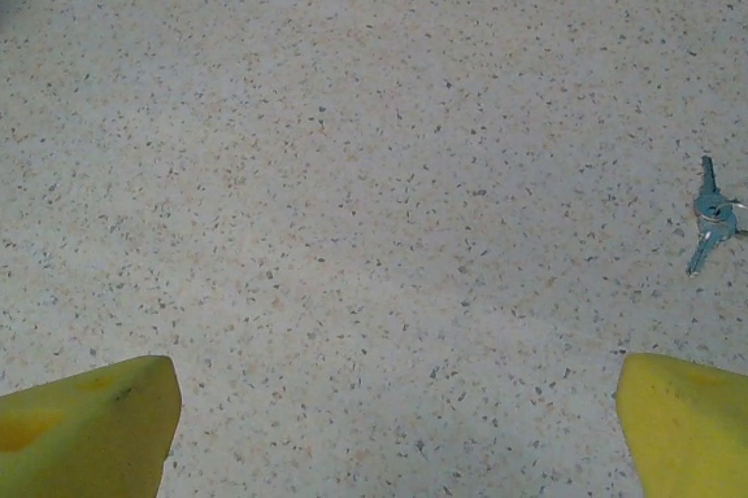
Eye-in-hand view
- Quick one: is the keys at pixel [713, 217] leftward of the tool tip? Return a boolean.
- false
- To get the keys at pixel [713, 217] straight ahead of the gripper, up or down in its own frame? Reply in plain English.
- To aim directly at the keys at pixel [713, 217], the end effector must shift, in its own frame, down.
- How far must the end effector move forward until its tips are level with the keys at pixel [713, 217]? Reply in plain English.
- Depth-wise, along the approach, the keys at pixel [713, 217] lies in front of the fingers by 15.3 centimetres.
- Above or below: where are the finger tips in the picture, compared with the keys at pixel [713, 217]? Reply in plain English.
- The finger tips appear below the keys at pixel [713, 217] in the picture.
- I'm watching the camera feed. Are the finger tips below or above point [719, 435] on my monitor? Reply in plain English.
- In the image, the finger tips are above point [719, 435].
